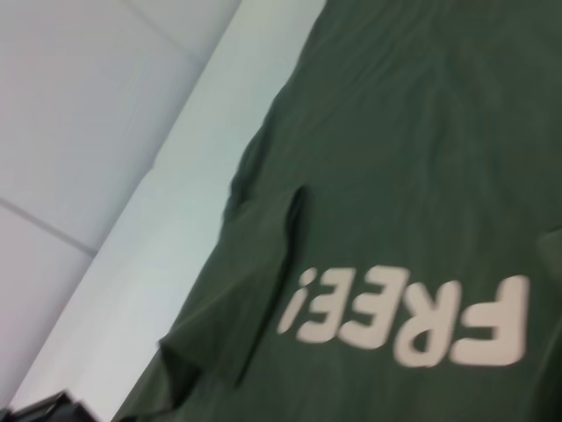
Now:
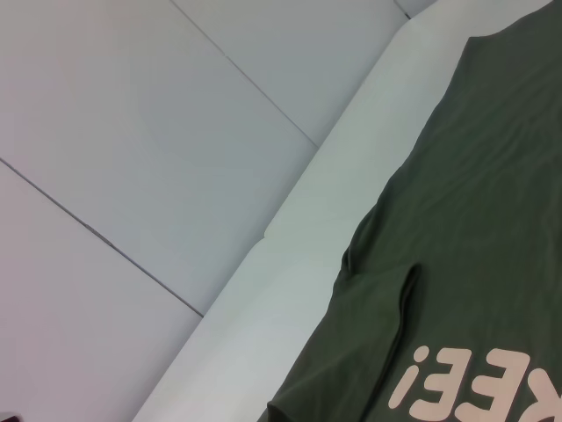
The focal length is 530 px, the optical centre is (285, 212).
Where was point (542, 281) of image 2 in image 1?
[418, 196]
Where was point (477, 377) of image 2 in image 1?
[359, 295]
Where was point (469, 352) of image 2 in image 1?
[353, 270]
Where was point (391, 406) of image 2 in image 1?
[280, 332]
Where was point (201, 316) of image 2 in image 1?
[92, 256]
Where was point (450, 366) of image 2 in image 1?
[335, 286]
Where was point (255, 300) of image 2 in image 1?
[146, 234]
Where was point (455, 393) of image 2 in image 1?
[340, 312]
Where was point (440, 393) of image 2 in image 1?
[326, 314]
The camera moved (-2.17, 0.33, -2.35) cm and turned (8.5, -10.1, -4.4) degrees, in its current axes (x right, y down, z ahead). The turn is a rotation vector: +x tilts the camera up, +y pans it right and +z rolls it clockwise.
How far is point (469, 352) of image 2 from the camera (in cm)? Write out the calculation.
Match in image 1: (353, 270)
Lens distortion: small
With the camera's turn undone = (353, 270) rotated by (-8.5, 10.1, 4.4) degrees = (447, 365)
Parallax in x = 447 - 469 = -22 px
Pixels from centre = 447 - 285 = 162 px
Depth = (focal length · move right - pixels from centre · move ahead) / parallax = (530 · (-2.17) - 162 · (-2.35)) / (-22) = (-1150.1 - (-380.7)) / (-22) = -769.4 / (-22) = 35.0 cm
